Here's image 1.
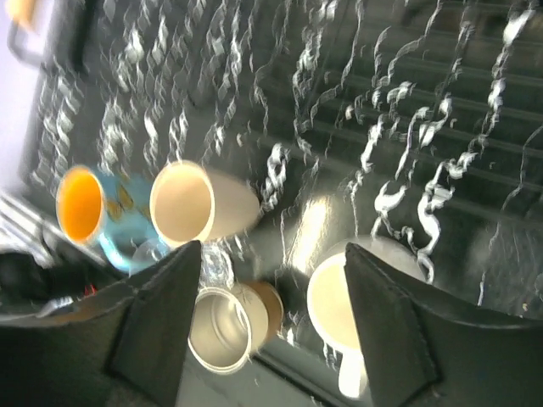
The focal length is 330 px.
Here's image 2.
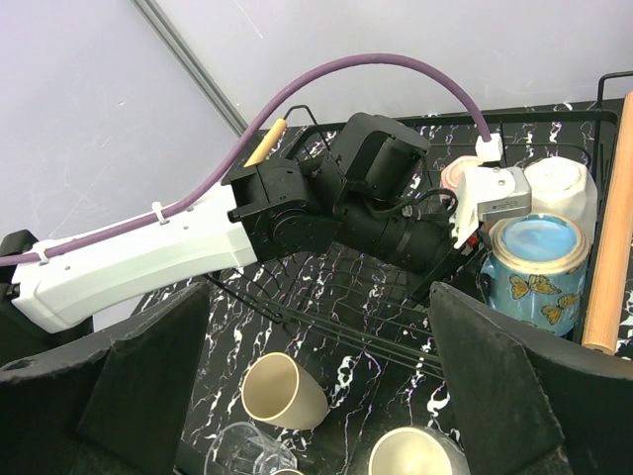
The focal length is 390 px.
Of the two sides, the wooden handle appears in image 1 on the left.
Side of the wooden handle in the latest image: right.
